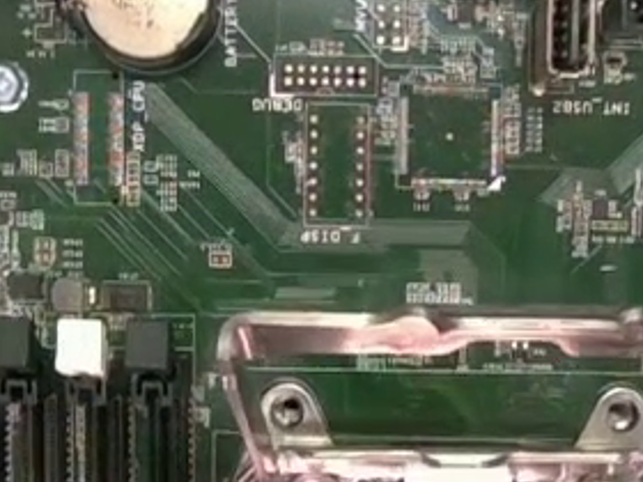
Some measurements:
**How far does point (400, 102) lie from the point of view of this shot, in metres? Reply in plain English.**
Point (400, 102) has a depth from the camera of 0.15 m.

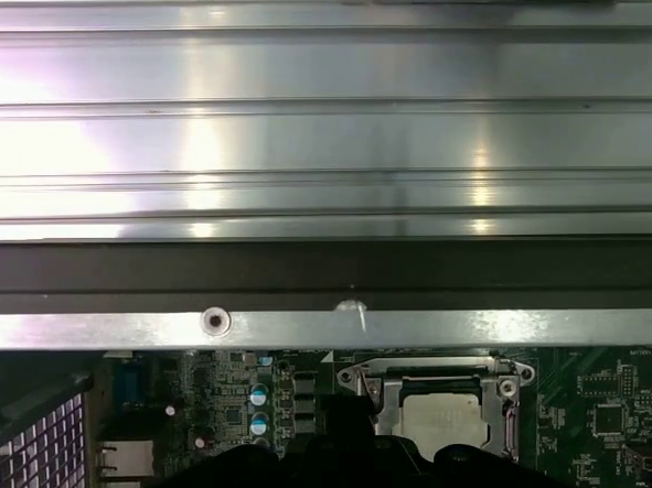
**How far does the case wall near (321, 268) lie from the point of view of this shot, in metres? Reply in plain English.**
The case wall near (321, 268) has a depth from the camera of 0.08 m.

